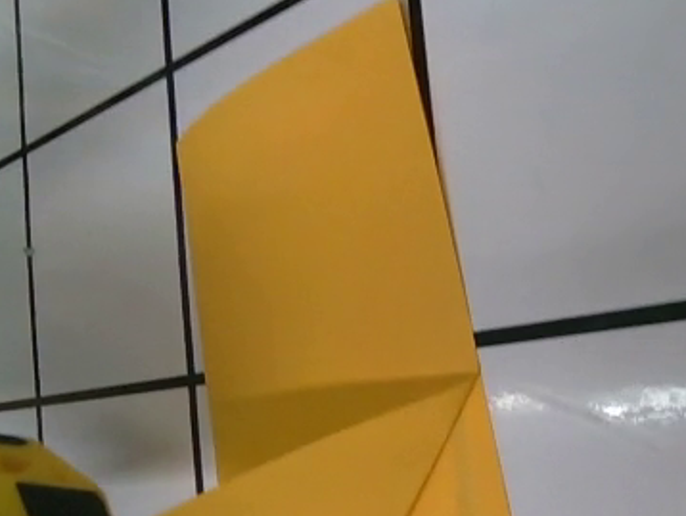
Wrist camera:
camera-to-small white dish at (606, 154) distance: Not found
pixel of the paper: (319, 244)
